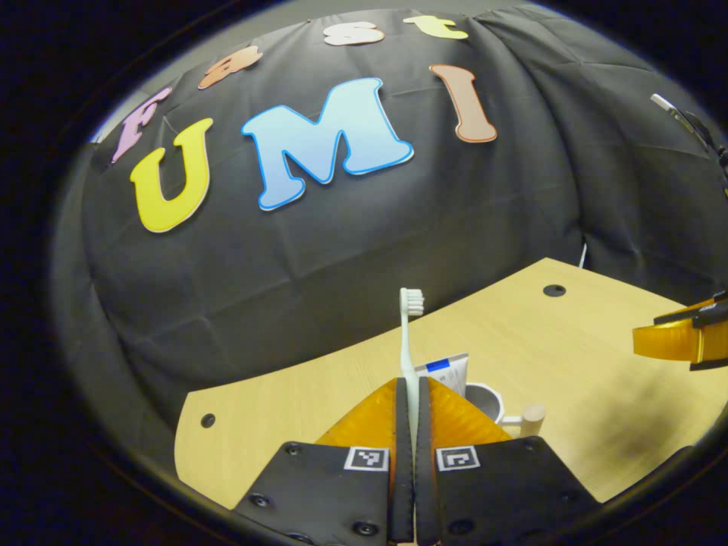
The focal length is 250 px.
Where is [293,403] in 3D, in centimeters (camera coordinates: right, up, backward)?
(-15.9, -29.5, -41.5)

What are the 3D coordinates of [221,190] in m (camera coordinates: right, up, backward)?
(-0.368, 0.228, -0.499)

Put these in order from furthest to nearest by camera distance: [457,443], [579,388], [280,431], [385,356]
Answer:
[385,356] > [280,431] > [579,388] > [457,443]

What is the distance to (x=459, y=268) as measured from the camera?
61.2 cm

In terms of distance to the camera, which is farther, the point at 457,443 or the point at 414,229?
the point at 414,229

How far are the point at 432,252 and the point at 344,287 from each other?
0.243m

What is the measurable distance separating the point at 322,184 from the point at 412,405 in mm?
543

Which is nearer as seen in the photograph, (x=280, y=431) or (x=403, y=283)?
(x=280, y=431)

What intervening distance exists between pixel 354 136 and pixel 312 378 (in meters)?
0.637

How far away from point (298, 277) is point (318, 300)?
8.2 centimetres

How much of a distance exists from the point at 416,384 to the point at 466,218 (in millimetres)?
564

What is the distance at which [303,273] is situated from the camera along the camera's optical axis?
579 millimetres

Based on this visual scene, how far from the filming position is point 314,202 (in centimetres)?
54.2

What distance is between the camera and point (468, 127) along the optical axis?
499 millimetres

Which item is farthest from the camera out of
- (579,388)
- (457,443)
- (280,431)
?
(280,431)

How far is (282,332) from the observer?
1.989 feet

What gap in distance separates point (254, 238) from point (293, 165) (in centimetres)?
21.4

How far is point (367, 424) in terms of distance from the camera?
8.8cm

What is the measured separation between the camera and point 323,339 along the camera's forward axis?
631mm

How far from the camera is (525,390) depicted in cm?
26.5

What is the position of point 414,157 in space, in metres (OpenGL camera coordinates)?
(0.110, 0.323, -0.524)

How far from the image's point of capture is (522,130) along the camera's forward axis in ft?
1.631

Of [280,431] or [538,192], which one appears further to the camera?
[538,192]
